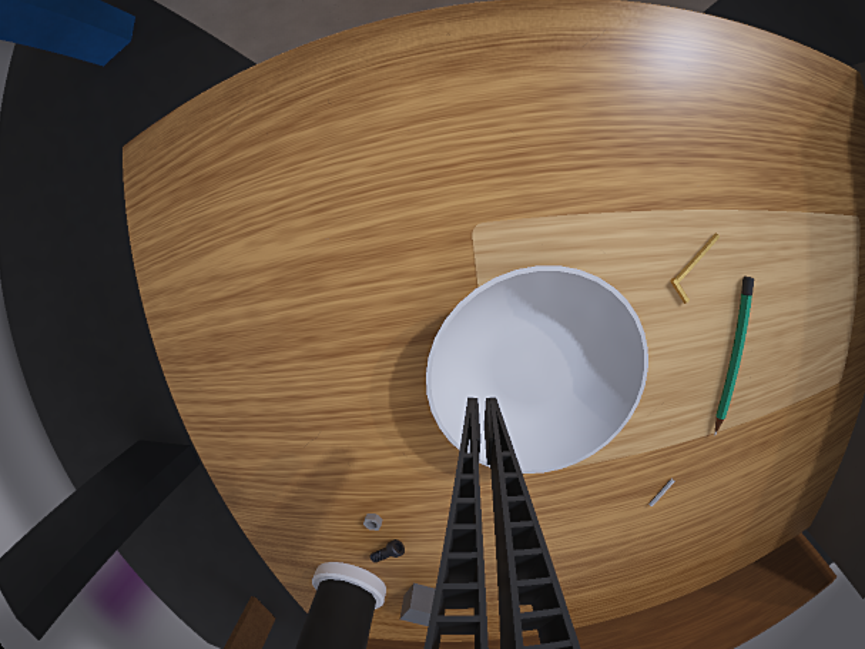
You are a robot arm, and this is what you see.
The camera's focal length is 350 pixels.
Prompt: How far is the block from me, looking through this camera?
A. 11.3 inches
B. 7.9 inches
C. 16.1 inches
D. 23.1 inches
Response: A.

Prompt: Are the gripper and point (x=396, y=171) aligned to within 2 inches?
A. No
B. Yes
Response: A.

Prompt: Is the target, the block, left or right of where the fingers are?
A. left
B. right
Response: A.

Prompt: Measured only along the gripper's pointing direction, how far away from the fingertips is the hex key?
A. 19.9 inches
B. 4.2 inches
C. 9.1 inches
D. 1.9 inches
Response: B.

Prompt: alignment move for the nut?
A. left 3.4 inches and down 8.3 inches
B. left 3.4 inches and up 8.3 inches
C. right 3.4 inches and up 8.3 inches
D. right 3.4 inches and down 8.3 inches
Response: A.

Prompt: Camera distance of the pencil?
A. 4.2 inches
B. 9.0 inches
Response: B.

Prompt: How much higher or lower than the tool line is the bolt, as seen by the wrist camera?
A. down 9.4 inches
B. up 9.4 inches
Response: A.

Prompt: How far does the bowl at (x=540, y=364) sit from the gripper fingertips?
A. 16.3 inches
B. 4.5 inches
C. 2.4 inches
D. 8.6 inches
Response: B.

